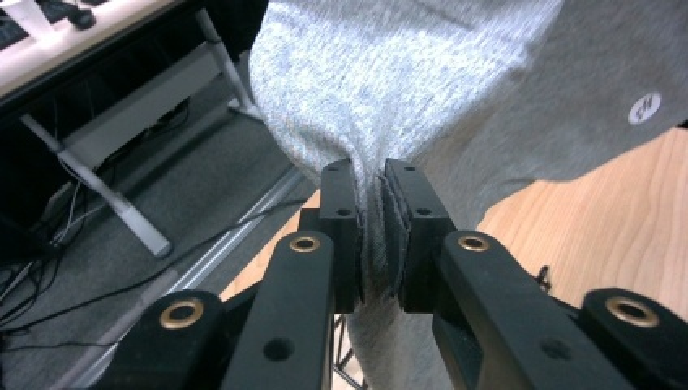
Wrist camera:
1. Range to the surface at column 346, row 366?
In this image, the depth of the surface at column 346, row 366 is roughly 34.8 centimeters.
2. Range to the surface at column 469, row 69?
In this image, the depth of the surface at column 469, row 69 is roughly 13.0 centimeters.
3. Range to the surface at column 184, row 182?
In this image, the depth of the surface at column 184, row 182 is roughly 158.3 centimeters.
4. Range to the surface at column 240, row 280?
In this image, the depth of the surface at column 240, row 280 is roughly 43.4 centimeters.
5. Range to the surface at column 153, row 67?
In this image, the depth of the surface at column 153, row 67 is roughly 172.2 centimeters.
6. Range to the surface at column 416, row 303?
In this image, the depth of the surface at column 416, row 303 is roughly 8.8 centimeters.
